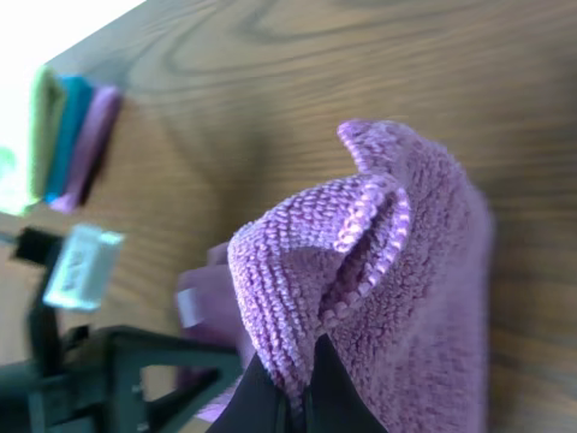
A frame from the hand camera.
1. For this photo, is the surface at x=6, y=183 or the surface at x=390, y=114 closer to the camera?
surface at x=390, y=114
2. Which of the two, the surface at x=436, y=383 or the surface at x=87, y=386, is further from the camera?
surface at x=87, y=386
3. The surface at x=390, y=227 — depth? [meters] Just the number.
0.096
